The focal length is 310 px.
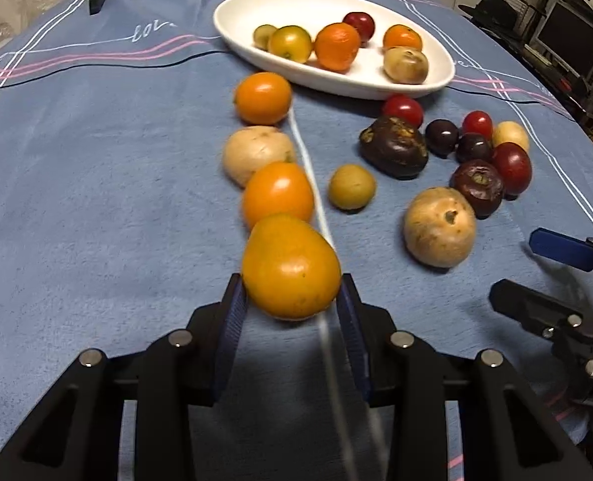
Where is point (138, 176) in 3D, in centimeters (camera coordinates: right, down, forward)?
(-9.4, -3.6, 16.3)

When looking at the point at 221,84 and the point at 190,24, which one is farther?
the point at 190,24

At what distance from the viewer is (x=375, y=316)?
9.4 centimetres

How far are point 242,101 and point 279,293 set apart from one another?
13.4cm

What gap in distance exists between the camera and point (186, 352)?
7.5 centimetres

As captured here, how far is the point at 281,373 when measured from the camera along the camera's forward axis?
0.122 metres

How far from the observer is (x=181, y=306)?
0.130 m

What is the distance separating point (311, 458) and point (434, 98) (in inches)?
11.99

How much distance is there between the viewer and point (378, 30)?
31.2 cm

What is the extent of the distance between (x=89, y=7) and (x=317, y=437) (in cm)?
57.7

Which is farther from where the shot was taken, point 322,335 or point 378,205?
point 378,205

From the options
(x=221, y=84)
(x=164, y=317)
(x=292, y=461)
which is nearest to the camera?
(x=292, y=461)

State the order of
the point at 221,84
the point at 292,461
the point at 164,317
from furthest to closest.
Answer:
the point at 221,84
the point at 164,317
the point at 292,461

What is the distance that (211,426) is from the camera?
0.342ft

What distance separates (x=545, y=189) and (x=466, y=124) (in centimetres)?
10.9

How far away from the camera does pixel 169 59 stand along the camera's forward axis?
22.8 centimetres

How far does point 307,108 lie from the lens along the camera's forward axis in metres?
0.215

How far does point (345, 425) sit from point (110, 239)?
0.143m

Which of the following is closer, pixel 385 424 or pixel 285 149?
pixel 385 424

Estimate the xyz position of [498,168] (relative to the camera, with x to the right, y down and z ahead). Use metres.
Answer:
(0.152, -0.049, 0.189)

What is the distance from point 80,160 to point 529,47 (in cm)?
146.7

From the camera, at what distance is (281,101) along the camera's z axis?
0.183m

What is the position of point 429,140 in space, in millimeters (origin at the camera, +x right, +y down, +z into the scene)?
(102, -74, 210)
